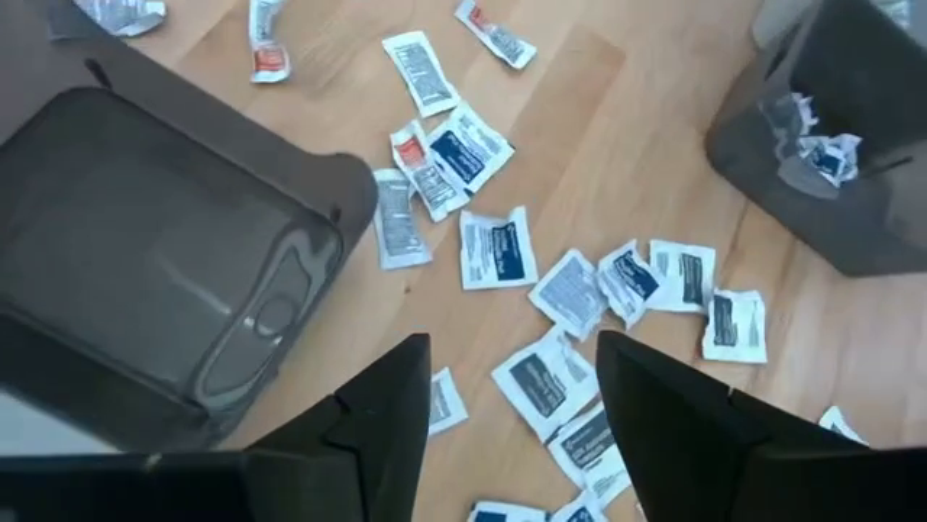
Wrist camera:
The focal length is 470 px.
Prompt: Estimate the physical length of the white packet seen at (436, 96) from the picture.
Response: 61 mm.

